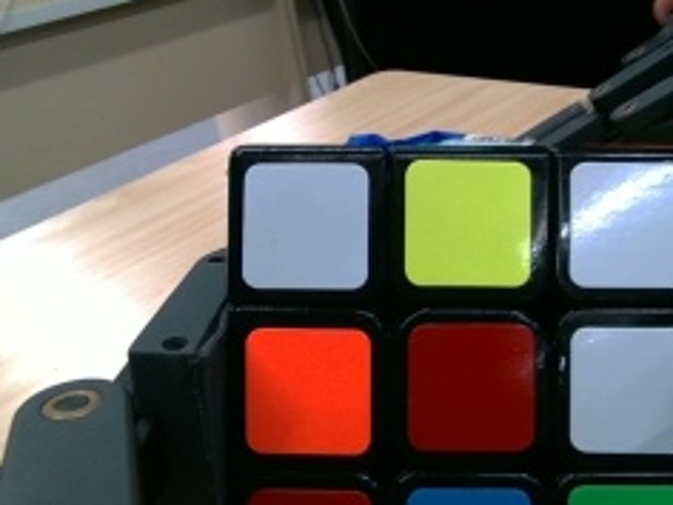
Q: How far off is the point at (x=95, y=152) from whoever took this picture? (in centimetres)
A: Close to 159.5 centimetres.
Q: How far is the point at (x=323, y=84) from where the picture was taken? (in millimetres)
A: Around 1995 millimetres.
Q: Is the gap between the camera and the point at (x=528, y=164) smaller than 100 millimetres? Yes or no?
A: yes
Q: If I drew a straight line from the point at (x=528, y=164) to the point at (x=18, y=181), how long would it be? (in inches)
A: roughly 63.9 inches
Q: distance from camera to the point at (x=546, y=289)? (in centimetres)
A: 8.0 centimetres.
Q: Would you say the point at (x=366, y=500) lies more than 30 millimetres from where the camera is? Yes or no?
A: yes
